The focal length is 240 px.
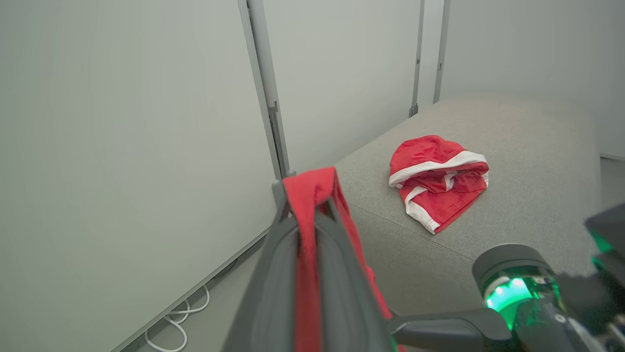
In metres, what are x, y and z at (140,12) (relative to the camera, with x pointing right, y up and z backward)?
(-0.338, 0.305, -0.447)

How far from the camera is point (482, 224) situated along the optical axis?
39.8 cm

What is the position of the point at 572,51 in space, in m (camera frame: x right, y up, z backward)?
(1.082, 0.485, -0.924)

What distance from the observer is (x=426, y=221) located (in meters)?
0.417

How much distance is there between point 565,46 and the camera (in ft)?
3.066

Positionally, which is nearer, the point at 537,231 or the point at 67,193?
the point at 537,231

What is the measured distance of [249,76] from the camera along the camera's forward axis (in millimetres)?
664

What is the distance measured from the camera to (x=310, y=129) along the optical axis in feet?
2.969

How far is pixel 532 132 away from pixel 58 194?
3.620 feet

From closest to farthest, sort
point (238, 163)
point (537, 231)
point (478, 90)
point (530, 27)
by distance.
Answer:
point (537, 231)
point (238, 163)
point (530, 27)
point (478, 90)

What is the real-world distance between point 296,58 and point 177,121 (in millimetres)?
416

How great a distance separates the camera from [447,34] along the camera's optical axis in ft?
4.046

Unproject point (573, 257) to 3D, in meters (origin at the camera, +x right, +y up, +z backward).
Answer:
(0.387, -0.133, -0.331)

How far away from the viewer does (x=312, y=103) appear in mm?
870

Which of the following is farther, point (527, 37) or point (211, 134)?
point (527, 37)

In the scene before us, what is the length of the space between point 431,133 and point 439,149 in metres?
0.263

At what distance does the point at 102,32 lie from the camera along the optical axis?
0.413 metres

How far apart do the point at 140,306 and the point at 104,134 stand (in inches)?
17.20

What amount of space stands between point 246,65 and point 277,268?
685 mm

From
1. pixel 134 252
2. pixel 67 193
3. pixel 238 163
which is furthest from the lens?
pixel 238 163

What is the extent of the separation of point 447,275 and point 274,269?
0.427m

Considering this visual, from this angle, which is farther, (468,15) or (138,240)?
(468,15)

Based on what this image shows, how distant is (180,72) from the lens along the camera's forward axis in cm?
53.0
